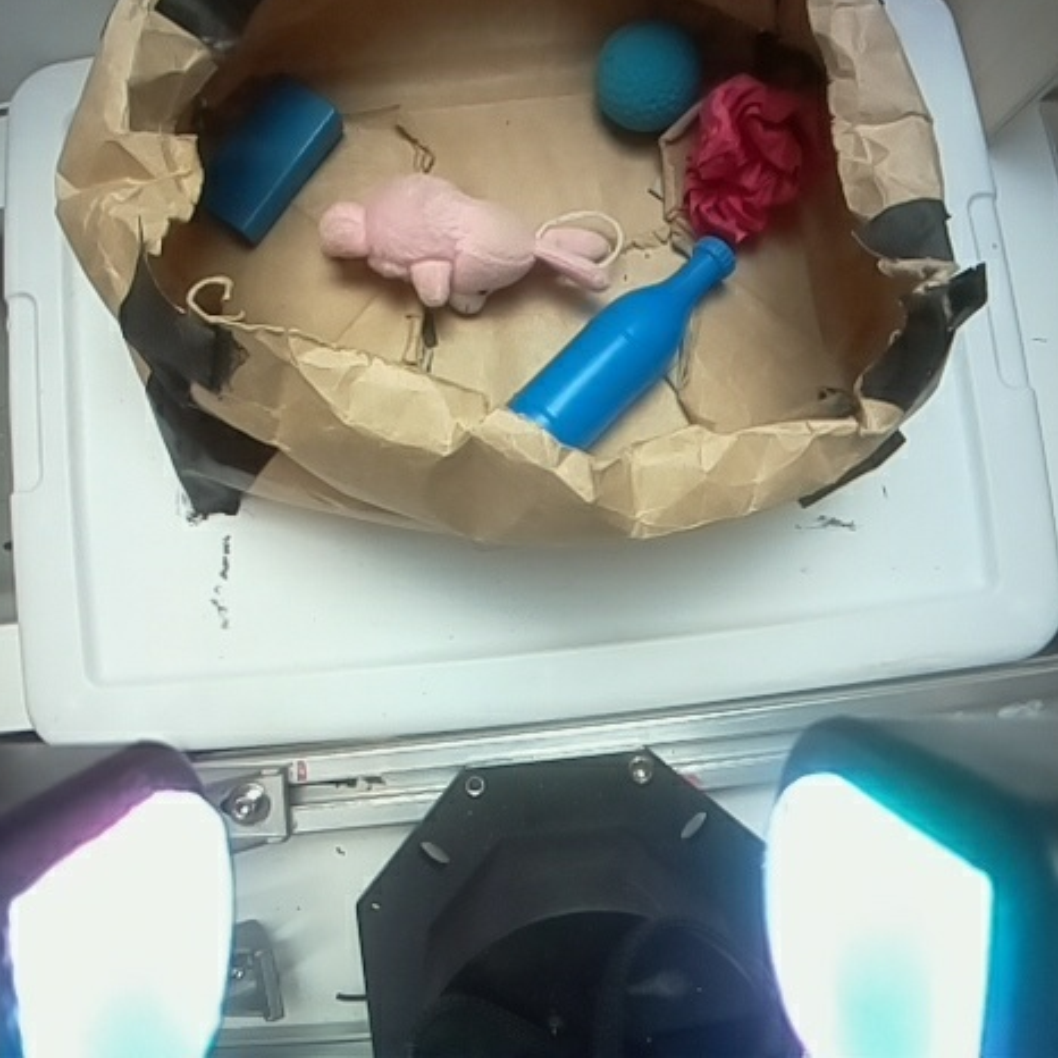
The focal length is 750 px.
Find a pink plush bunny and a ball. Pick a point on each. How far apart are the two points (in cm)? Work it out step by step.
Pink plush bunny: pixel (421, 230), depth ~ 27.3 cm
Ball: pixel (648, 80), depth ~ 27.5 cm
Gap across the image ~ 10.4 cm
Depth gap = 27.5 - 27.3 = 0.2 cm
Distance = sqrt(gap across the image**2 + depth gap**2) = sqrt(10.4**2 + 0.2**2) = 10.4 cm
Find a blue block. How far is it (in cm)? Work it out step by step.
Position in the image: (264, 162)
Opposite edges: (218, 220), (317, 95)
Size in the image = sqrt((317 - 218)**2 + (220 - 95)**2) = 159 px
True size ~ 6.5 cm
Depth = focal length * true size / size in the image = 750 * 6.5 / 159 = 30.7 cm
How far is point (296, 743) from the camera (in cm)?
29.9
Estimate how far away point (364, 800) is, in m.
0.294
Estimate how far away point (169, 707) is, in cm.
30.1
